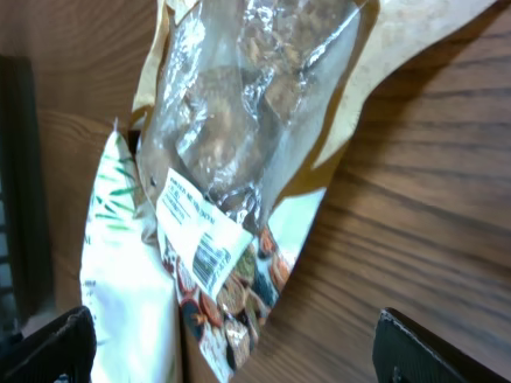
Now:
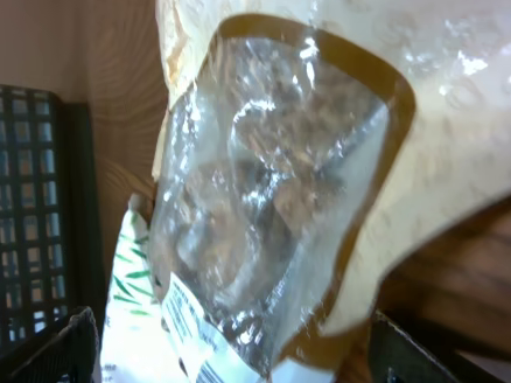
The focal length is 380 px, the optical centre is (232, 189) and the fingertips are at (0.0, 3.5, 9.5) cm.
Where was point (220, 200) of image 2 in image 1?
[218, 99]
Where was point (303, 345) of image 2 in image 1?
[299, 182]
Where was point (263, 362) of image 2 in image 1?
[254, 223]
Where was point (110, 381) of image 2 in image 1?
[90, 295]
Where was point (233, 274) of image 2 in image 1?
[231, 154]
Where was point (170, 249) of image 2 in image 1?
[168, 150]
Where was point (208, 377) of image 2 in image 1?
[207, 246]
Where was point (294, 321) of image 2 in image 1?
[289, 170]
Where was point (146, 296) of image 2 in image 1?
[128, 211]
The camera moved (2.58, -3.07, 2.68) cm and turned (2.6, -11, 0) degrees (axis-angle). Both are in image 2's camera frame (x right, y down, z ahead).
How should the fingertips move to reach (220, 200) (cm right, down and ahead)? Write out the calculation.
In image 1: (218, 99)
Lens distortion: small
Corrected for the turn = (218, 99) rotated by (-2.6, 11, 0) degrees = (291, 116)
Shift in y = 116 - 200 = -84 px
Pixels from centre = 116 - 189 = -73 px
Depth = (focal length * move down - pixels from centre * move ahead) / shift = (380 * (-3.07) - (-73) * 2.68) / (-84) = (-1166.6 - (-195.64)) / (-84) = -970.96 / (-84) = 11.6 cm
Right of the camera = (x - centre x) * depth / focal length = (220 - 232) * 11.6 / 380 = -0.4 cm
Down from the camera = (y - centre y) * depth / focal length = (200 - 189) * 11.6 / 380 = 0.3 cm
From the fingertips = (right, down, depth) - fingertips = (-0.4, 0.3, 11.6) - (0.0, 3.5, 9.5) = (-0.4, -3.2, 2.1) cm
If I closed now, would that point be between the fingertips? no
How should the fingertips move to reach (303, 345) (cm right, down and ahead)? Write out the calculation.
In image 1: (299, 182)
Lens distortion: small
Corrected for the turn = (299, 182) rotated by (-2.6, 11, 0) degrees = (378, 199)
Shift in y = 199 - 345 = -146 px
Pixels from centre = 199 - 189 = 10 px
Depth = (focal length * move down - pixels from centre * move ahead) / shift = (380 * (-3.07) - 10 * 2.68) / (-146) = (-1166.6 - 26.8) / (-146) = -1193.4 / (-146) = 8.2 cm
Right of the camera = (x - centre x) * depth / focal length = (303 - 232) * 8.2 / 380 = 1.5 cm
Down from the camera = (y - centre y) * depth / focal length = (345 - 189) * 8.2 / 380 = 3.4 cm
From the fingertips = (right, down, depth) - fingertips = (1.5, 3.4, 8.2) - (0.0, 3.5, 9.5) = (1.5, -0.1, -1.3) cm
If I closed now, would that point be between the fingertips? yes
